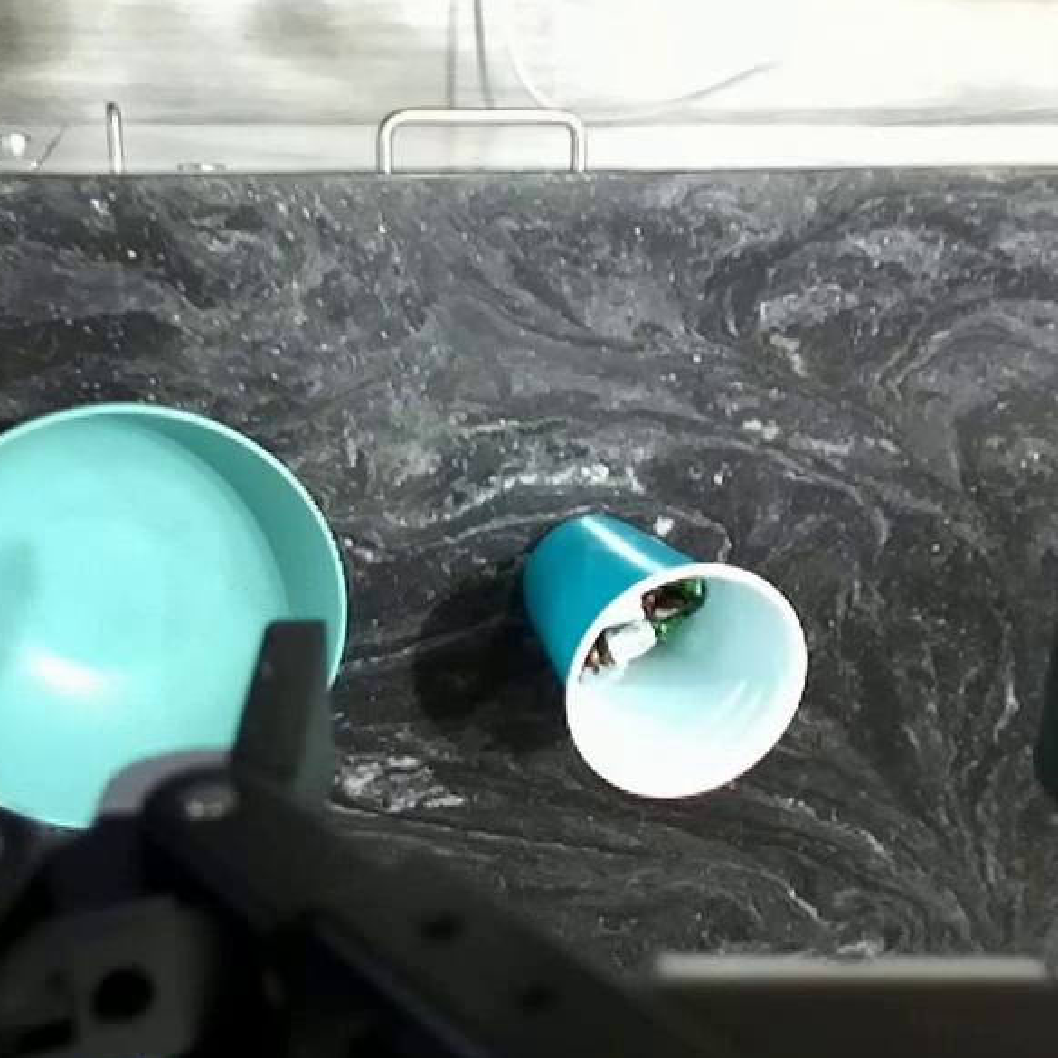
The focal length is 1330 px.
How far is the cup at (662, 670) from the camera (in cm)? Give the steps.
True span ~ 11.1 cm
Edges: (531, 620), (789, 720)
Span in pixels = sqrt((789 - 531)**2 + (720 - 620)**2) = 277 px
Depth = focal length * true span / span in pixels = 1330 * 11.1 / 277 = 53.3 cm
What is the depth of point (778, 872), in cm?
69.7
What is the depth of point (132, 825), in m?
0.11
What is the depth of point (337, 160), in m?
0.52
